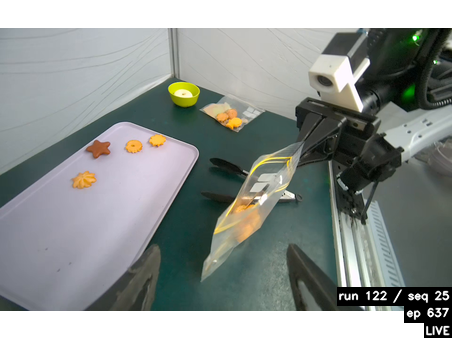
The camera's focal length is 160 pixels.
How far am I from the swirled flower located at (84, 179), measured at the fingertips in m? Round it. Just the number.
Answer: 0.39
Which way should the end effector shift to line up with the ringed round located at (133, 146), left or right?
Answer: left
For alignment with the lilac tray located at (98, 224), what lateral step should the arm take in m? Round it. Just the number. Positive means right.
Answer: -0.24
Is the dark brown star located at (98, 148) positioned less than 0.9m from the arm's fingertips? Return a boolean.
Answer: True
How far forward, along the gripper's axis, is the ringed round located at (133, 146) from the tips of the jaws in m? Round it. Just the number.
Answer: 0.34
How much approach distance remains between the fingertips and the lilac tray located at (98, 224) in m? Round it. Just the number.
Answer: 0.16
